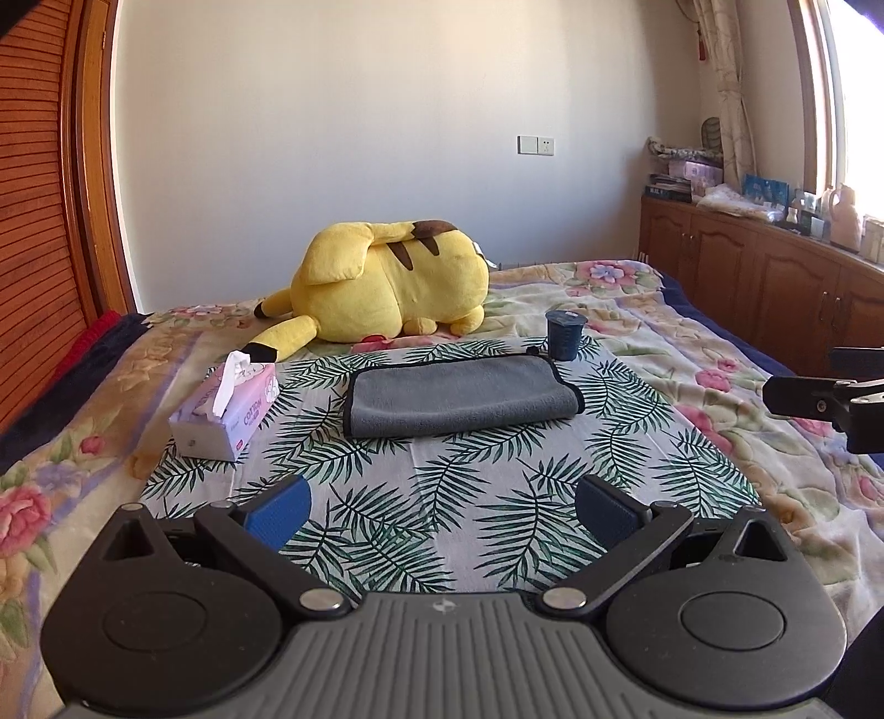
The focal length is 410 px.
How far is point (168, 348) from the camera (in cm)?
68.3
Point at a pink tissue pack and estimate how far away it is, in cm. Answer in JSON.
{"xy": [200, 435], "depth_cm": 40.4}
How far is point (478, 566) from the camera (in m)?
0.30
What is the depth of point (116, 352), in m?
0.63
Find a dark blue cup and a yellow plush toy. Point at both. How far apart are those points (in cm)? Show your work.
Dark blue cup: pixel (563, 323), depth ~ 60.7 cm
Yellow plush toy: pixel (363, 278), depth ~ 70.4 cm
Gap across the image ~ 33.7 cm
Depth gap = 70.4 - 60.7 = 9.7 cm
Distance = sqrt(gap across the image**2 + depth gap**2) = sqrt(33.7**2 + 9.7**2) = 35.1 cm
